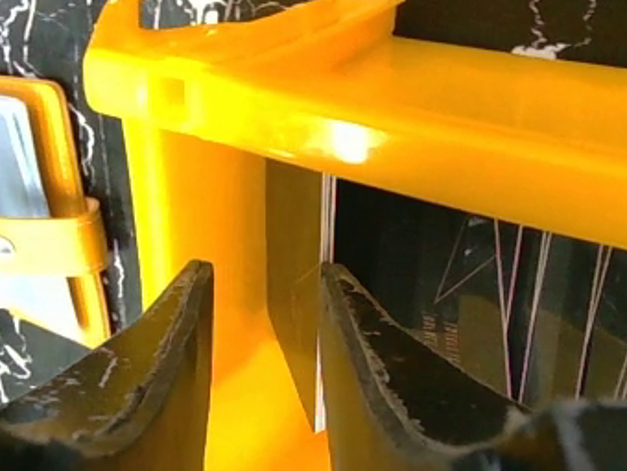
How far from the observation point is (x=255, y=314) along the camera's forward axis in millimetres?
196

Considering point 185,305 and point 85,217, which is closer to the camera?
point 185,305

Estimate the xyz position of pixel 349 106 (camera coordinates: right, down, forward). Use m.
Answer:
(0.005, -0.020, 0.112)

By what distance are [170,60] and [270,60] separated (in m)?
0.018

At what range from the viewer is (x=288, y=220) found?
179mm

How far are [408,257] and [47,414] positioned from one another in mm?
128

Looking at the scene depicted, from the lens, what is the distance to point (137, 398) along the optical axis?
0.081 meters

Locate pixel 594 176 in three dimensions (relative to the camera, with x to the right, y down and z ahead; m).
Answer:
(0.037, -0.008, 0.098)

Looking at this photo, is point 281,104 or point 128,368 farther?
point 281,104

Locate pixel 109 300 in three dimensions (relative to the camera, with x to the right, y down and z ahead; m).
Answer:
(-0.075, 0.023, 0.263)

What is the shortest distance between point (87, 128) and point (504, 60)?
0.453 ft

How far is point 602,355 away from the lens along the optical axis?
17.4 cm

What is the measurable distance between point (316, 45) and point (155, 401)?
0.080 metres

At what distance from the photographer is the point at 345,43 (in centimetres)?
14.4

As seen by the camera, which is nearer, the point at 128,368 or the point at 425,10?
the point at 128,368

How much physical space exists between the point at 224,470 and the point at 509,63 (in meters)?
0.118

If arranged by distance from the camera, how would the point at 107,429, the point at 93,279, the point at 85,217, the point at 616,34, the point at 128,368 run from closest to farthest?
1. the point at 107,429
2. the point at 128,368
3. the point at 616,34
4. the point at 85,217
5. the point at 93,279

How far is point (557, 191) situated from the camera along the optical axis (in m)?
0.101

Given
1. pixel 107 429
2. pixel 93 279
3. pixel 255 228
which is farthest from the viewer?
pixel 93 279

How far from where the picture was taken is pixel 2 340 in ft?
1.034

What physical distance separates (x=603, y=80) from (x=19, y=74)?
7.20 inches

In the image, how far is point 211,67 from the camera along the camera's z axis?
0.122 meters

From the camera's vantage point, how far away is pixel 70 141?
0.754 ft
